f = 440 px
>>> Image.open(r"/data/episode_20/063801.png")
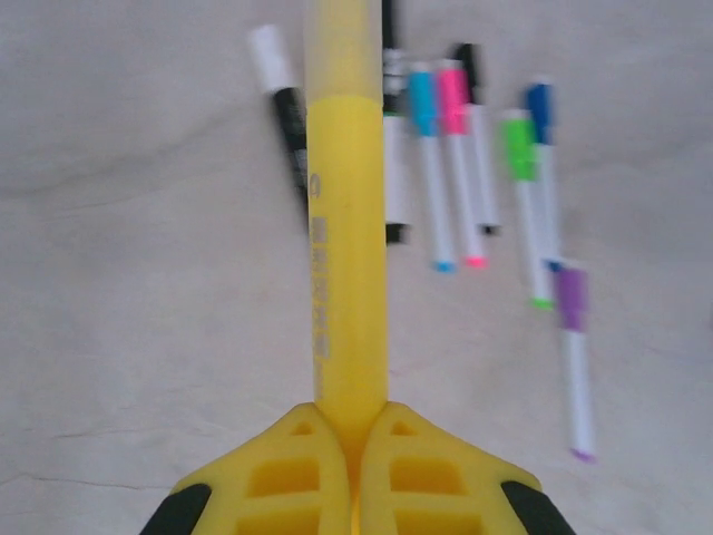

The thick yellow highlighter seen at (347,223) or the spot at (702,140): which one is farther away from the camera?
The spot at (702,140).
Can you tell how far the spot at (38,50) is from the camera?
0.192 m.
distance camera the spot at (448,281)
0.237 m.
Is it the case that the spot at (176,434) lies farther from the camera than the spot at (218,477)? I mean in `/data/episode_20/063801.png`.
Yes.
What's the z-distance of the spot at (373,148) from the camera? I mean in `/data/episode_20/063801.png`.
0.085 m.
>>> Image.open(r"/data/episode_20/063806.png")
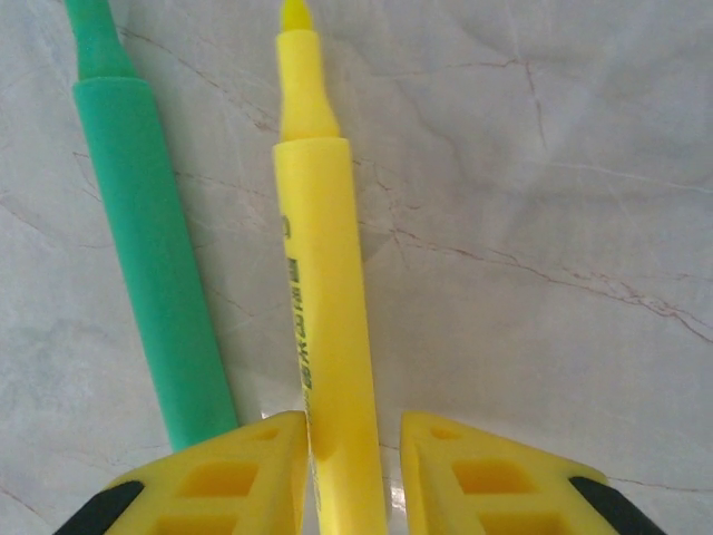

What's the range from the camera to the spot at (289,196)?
0.082 m.
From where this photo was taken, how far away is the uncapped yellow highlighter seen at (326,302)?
0.084 m.
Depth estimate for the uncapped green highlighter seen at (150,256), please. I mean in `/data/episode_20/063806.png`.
0.091 m.
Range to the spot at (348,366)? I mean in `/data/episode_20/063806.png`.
0.086 m.
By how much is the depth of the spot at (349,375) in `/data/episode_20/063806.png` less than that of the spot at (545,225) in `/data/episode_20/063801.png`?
0.163 m.
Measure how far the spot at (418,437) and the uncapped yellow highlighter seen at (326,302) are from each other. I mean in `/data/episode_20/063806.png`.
0.029 m.
